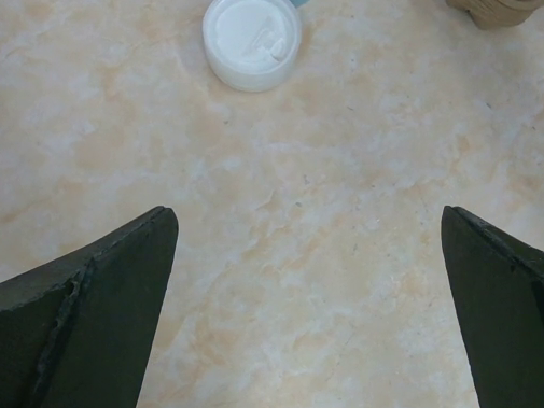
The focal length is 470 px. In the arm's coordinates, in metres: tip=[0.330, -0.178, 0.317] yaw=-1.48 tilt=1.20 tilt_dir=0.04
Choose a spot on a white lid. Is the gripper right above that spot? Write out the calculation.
White lid: pixel (253, 27)
Where the gripper would land: (266, 284)
Offset right in the image ≈ -0.023 m
Offset up in the image ≈ 0.235 m
Image right, in the arm's axes = (cos(yaw), sin(yaw)) = (cos(-1.48), sin(-1.48)) = (0.091, -0.996)
Image up, in the arm's axes = (-sin(yaw), cos(yaw)) = (0.996, 0.091)
Move = offset right × image right + offset up × image up = -0.023 × (0.091, -0.996) + 0.235 × (0.996, 0.091) = (0.232, 0.044) m
Target = tip + move = (0.330, -0.178) + (0.232, 0.044) = (0.562, -0.134) m
Length of the move = √(0.232² + 0.044²) = 0.236 m
Lined up (within 0.02 m)? 0.236 ≥ 0.02, so no
